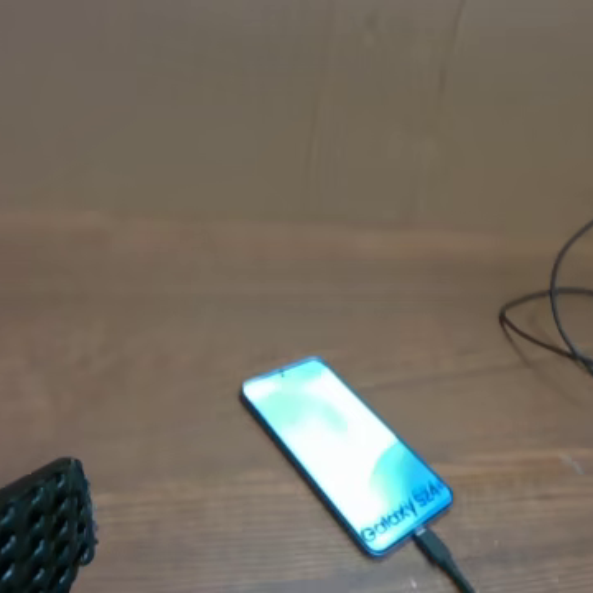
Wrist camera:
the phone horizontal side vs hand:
right
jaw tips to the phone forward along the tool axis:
18 cm
